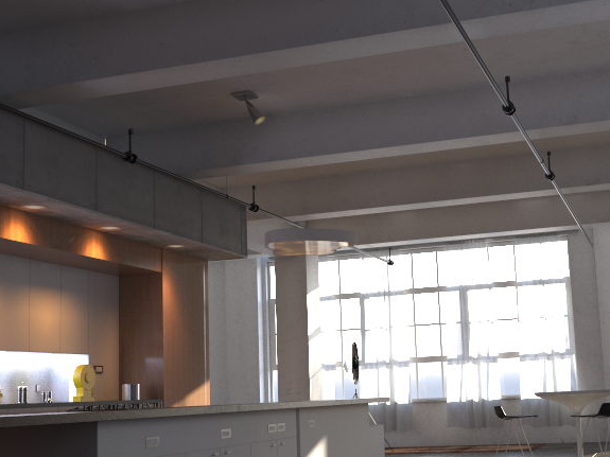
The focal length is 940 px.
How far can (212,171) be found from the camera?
10325mm

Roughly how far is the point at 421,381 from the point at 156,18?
1188cm

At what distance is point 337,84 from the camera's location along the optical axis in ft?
29.9

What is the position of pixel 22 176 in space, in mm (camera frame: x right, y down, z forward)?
(-2241, -410, 7701)

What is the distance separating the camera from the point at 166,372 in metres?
10.4

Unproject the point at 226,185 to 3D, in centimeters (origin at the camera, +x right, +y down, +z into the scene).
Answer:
(-108, -60, 1322)

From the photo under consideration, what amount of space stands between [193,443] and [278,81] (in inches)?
151

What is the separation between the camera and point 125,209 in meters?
9.07

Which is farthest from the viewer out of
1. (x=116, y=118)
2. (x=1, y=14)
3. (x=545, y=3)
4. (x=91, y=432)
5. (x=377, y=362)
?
(x=377, y=362)

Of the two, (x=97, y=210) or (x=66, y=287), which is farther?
(x=66, y=287)

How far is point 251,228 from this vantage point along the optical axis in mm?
14259

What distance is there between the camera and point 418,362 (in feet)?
58.3

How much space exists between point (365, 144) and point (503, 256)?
860cm

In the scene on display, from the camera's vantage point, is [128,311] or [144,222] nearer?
[144,222]

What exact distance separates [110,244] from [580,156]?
19.2 ft

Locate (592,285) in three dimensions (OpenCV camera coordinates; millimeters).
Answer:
(5217, 1039, 16704)

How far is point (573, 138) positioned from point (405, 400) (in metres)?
7.72

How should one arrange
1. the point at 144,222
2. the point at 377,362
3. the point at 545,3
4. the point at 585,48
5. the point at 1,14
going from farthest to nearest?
the point at 377,362, the point at 144,222, the point at 585,48, the point at 1,14, the point at 545,3

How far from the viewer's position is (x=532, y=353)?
55.2 feet

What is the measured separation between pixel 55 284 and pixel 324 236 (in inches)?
110

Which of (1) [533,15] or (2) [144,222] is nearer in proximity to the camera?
(1) [533,15]

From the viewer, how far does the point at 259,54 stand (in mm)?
6898

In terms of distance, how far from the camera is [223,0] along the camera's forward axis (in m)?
7.05
